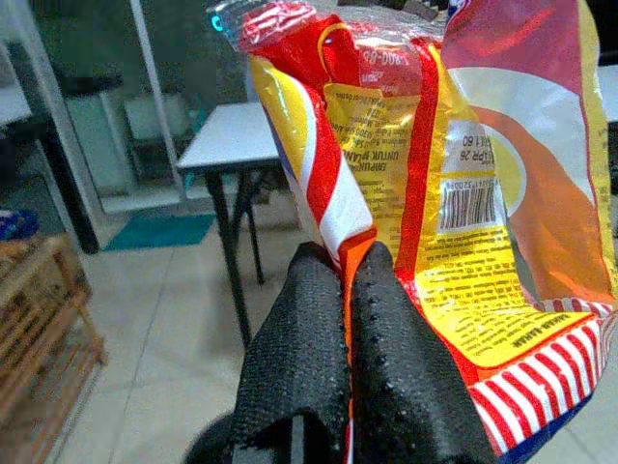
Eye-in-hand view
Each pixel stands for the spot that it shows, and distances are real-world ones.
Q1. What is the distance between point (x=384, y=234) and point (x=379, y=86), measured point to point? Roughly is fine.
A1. 46 mm

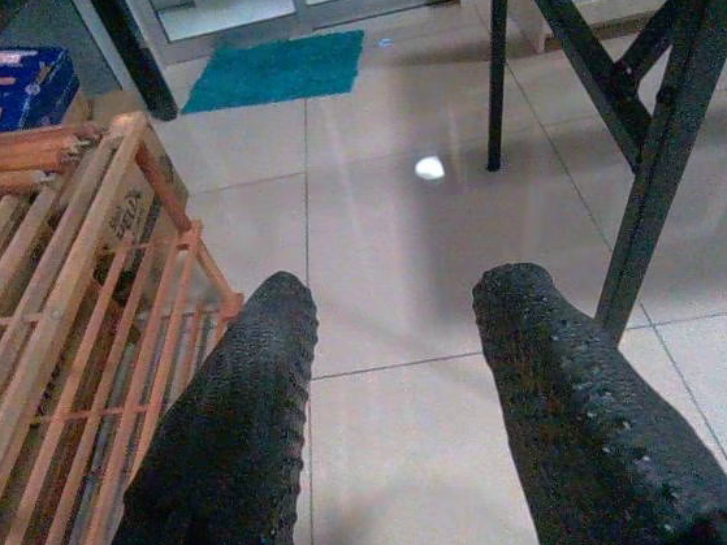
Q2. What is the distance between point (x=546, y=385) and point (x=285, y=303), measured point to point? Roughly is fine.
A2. 43 mm

